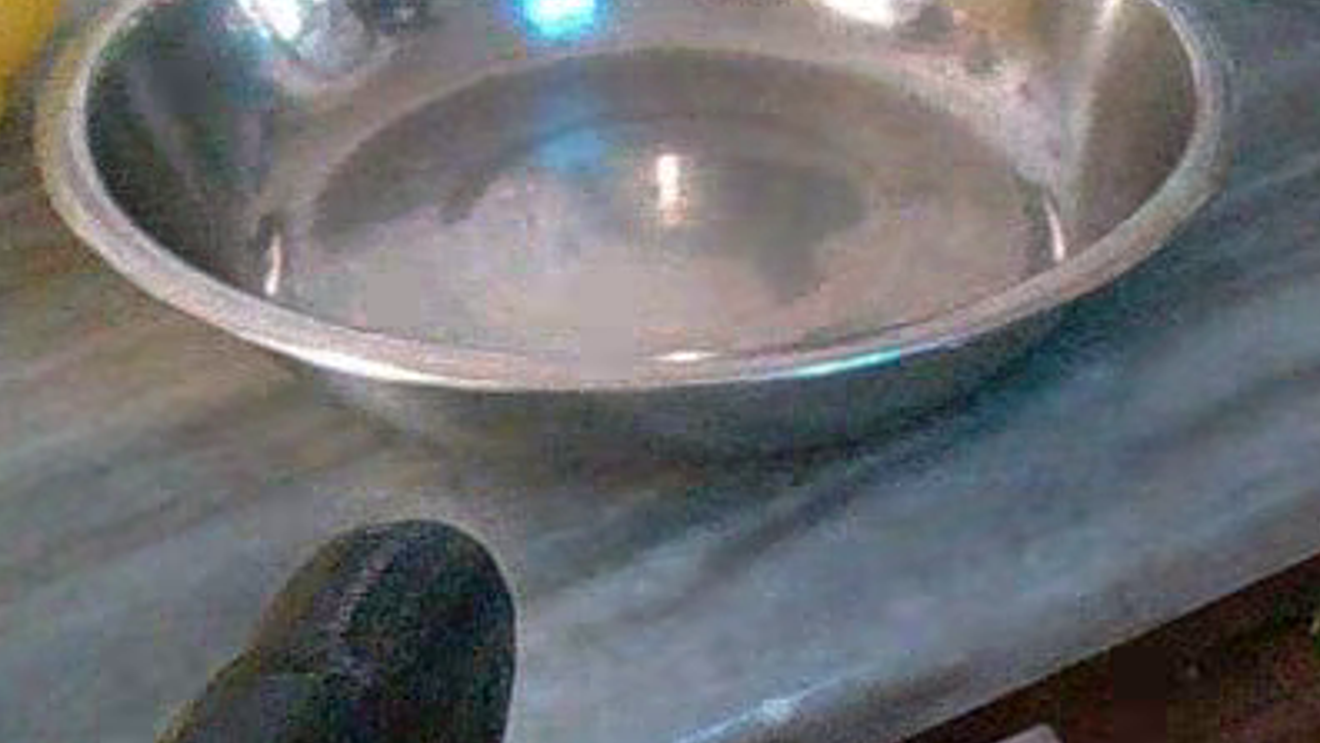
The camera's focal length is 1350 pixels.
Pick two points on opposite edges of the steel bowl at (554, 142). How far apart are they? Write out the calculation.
Physical size ~ 15.2 cm
Edge pixels: (41, 123), (1217, 167)
Apparent size = sqrt((1217 - 41)**2 + (167 - 123)**2) = 1177 px
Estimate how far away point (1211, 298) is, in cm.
20.7
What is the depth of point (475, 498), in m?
0.171
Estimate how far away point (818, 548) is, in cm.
16.8
